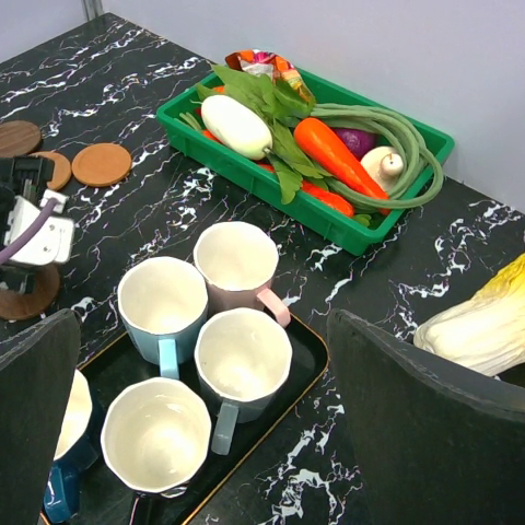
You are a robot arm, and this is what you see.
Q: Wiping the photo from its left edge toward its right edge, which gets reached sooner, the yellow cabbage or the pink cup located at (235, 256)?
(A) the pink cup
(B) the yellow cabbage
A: A
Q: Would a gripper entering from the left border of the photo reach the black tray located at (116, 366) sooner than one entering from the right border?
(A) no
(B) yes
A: B
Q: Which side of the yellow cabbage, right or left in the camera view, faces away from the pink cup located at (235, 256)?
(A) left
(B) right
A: B
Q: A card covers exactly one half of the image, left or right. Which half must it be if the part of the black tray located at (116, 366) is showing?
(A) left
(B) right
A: B
